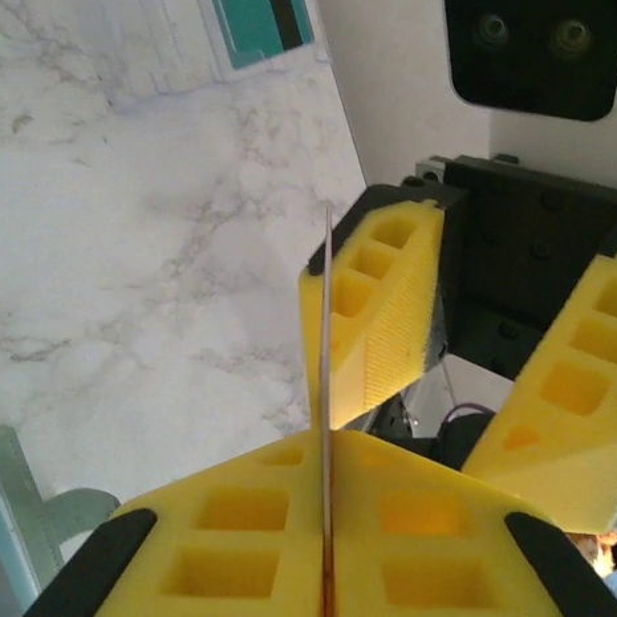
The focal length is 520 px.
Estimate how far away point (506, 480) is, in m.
0.09
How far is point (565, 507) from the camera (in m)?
0.10
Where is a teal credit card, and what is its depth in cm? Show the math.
Position in the image: (263, 13)
Edge pixels: (221, 25), (303, 1)
Span in pixels = √((303 − 221)² + (25 − 1)²) = 85 px
Physical span ≈ 5.4 cm
Depth = focal length × physical span / span in pixels = 520 × 5.4 / 85 = 33.0 cm
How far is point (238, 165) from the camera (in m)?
0.40
